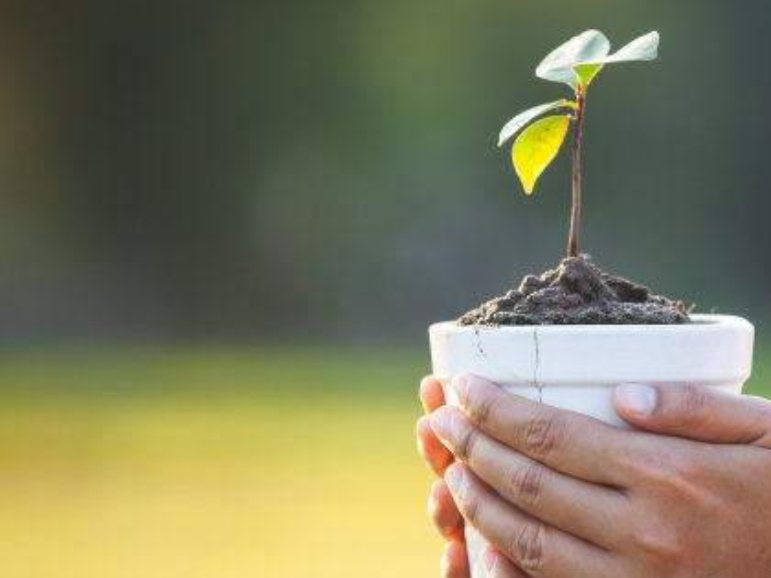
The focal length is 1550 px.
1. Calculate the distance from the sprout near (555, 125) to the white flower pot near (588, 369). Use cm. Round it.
11cm.
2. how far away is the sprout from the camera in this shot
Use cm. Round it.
60cm.
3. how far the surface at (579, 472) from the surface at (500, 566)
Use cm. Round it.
5cm.
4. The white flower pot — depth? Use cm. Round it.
54cm.
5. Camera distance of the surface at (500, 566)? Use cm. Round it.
56cm.
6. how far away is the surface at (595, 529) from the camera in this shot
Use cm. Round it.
53cm.
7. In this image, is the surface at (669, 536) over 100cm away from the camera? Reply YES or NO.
NO.
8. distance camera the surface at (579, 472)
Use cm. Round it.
53cm.
